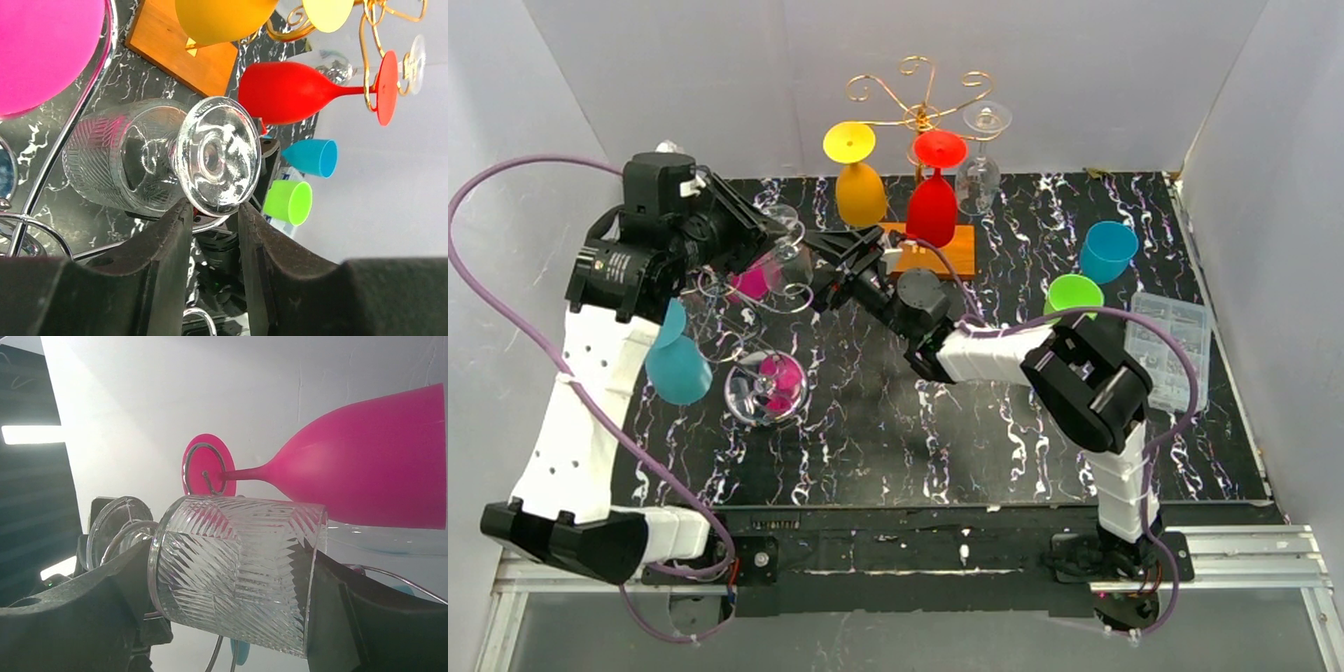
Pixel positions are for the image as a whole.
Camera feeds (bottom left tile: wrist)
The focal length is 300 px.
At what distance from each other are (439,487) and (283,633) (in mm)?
101

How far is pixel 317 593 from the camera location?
0.103m

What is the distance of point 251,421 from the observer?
0.586 m

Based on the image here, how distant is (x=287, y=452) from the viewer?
20.7cm

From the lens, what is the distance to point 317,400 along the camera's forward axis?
1.737 ft

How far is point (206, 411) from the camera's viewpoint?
61.9 cm

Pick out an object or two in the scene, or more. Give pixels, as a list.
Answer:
- pink glass (364,469)

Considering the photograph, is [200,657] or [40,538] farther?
[40,538]

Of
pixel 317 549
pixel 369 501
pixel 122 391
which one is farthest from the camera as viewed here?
pixel 122 391

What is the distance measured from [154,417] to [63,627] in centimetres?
65.7

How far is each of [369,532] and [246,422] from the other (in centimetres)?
31.0

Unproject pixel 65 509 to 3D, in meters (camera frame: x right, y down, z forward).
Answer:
(-1.065, 0.035, 2.030)

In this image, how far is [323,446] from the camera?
0.178 metres

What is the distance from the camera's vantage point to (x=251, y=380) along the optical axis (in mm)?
566

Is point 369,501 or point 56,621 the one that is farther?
point 369,501

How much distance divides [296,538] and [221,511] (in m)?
0.036

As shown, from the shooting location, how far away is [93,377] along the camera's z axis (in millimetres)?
706

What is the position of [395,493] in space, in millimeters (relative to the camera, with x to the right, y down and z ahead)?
(88, -6, 154)
